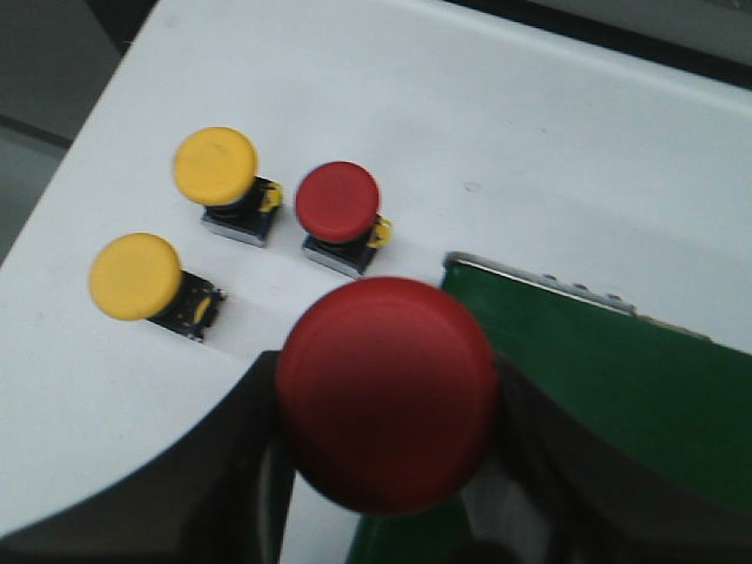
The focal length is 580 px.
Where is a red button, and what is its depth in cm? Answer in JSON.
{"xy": [388, 381], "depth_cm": 10.1}
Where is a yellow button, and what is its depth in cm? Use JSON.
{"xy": [134, 275], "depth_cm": 24.6}
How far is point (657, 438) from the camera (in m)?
0.23
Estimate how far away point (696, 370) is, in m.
0.24
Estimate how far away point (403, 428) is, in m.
0.10
